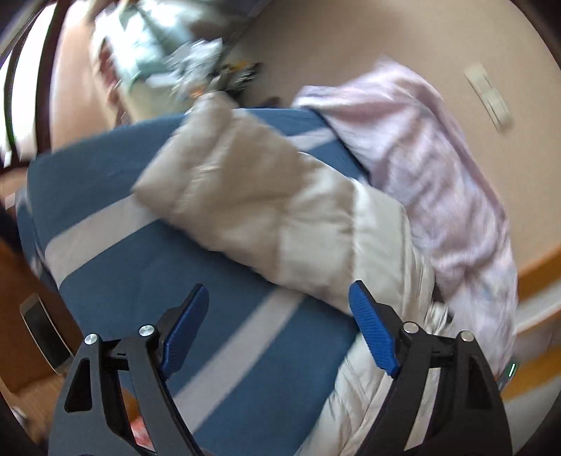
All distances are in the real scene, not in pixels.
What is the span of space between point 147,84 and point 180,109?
0.180 m

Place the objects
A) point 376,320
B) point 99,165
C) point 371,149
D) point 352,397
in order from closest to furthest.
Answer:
point 376,320, point 99,165, point 352,397, point 371,149

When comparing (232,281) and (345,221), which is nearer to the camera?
(232,281)

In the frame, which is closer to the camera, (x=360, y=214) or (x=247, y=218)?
(x=247, y=218)

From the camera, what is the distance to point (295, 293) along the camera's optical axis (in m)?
0.190

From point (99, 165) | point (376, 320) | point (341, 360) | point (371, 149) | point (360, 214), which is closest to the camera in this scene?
point (376, 320)

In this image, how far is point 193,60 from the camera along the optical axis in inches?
18.36

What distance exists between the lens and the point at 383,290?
0.210 meters

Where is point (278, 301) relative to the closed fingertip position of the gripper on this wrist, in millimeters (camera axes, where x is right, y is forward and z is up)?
(-1, 45, -27)

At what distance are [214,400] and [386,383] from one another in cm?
17.8

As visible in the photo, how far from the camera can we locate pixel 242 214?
0.159 meters

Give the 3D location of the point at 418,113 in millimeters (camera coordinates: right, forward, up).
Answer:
(303, 352, 250)

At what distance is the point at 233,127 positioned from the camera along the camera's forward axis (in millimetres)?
164

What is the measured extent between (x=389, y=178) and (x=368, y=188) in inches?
7.06

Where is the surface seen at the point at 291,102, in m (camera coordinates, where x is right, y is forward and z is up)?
(0.039, 0.643, 0.422)

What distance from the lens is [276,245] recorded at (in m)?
0.171

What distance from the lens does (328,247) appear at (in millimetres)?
199

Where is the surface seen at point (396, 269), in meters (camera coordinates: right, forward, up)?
(0.138, 0.227, -0.050)

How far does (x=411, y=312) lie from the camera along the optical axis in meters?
0.238

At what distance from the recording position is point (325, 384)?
0.165 meters

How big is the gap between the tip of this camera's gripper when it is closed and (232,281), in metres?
0.045

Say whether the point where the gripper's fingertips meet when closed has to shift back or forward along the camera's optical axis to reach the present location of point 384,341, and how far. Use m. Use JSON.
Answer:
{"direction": "back", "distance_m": 0.064}

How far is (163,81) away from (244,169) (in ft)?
2.122

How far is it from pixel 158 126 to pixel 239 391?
0.231 metres

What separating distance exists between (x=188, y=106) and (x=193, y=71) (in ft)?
0.394

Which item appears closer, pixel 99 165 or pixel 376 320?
pixel 376 320

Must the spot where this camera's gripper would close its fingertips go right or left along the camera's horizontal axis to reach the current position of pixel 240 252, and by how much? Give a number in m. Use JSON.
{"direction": "left", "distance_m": 0.028}
